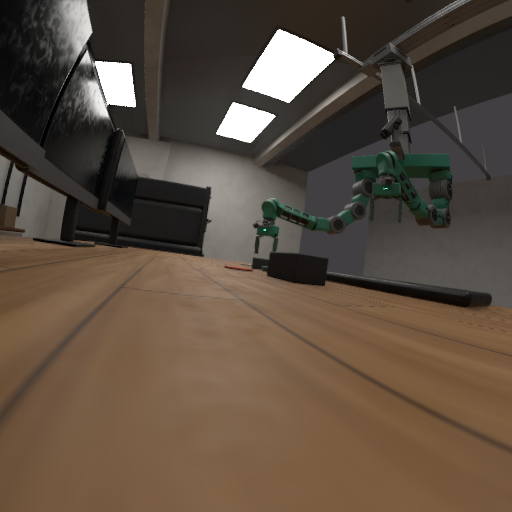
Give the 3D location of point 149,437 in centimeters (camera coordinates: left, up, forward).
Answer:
(2.4, -4.0, 4.3)

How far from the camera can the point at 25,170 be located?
399 millimetres

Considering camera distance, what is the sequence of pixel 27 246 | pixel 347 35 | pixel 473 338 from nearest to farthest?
pixel 473 338 < pixel 27 246 < pixel 347 35

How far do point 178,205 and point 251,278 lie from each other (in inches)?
102.95

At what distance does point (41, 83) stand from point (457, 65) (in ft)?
13.80

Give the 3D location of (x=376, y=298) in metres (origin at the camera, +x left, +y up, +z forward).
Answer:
(-0.225, -0.079, 0.433)

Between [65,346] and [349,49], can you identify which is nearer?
[65,346]

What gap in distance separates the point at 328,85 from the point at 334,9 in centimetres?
156.3

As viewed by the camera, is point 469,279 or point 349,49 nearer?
point 349,49

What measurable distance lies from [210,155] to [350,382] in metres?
7.17

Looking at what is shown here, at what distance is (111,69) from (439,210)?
4981 millimetres

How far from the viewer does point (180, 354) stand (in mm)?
95

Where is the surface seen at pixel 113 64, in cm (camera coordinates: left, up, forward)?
(239.2, 321.5, 293.4)

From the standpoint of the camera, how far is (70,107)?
1.607 ft

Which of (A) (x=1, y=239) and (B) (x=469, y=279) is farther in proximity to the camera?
(B) (x=469, y=279)

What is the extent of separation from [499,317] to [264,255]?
22.786 ft

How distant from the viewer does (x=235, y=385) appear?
7.6 cm

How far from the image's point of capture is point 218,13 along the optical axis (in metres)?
2.11

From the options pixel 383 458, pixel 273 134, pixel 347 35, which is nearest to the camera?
pixel 383 458

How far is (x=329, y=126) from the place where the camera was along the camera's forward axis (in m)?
4.68

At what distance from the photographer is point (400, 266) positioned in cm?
727.7

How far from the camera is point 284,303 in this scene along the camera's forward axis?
0.872ft

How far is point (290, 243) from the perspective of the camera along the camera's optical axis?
7491 mm
